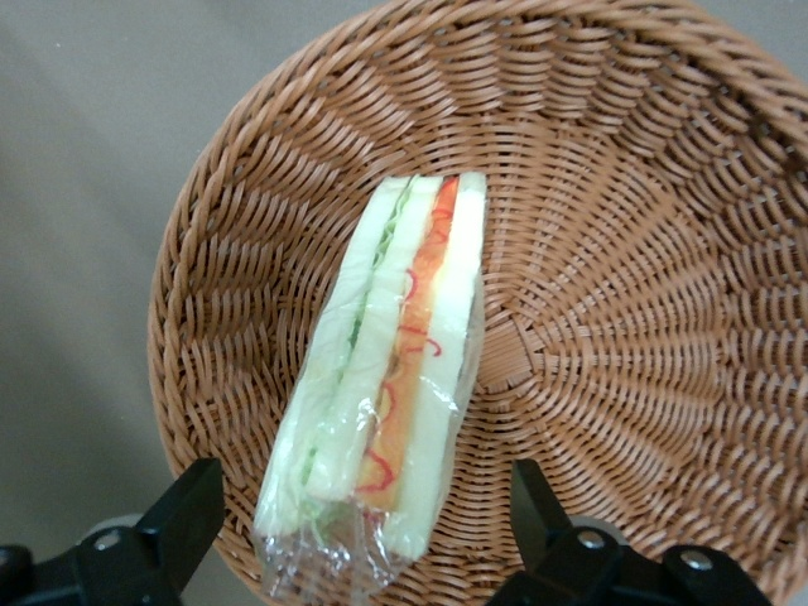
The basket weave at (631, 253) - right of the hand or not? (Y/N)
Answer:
Y
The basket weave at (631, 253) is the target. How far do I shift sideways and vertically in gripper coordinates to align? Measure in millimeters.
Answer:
113 mm right and 67 mm up
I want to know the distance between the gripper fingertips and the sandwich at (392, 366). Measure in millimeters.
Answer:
39 mm
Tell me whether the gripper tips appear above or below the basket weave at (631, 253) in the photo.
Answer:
below
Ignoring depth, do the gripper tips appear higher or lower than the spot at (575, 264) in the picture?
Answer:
lower
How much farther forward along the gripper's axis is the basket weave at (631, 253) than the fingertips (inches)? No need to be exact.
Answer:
3 in
